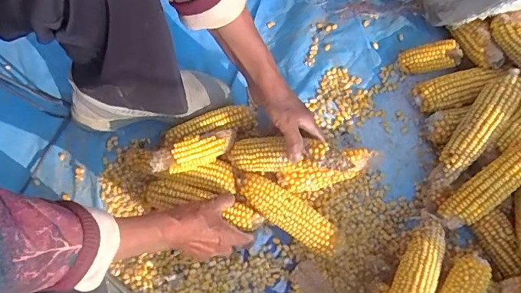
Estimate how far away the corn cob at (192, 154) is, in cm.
57.9
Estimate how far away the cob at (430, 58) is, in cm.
62.2
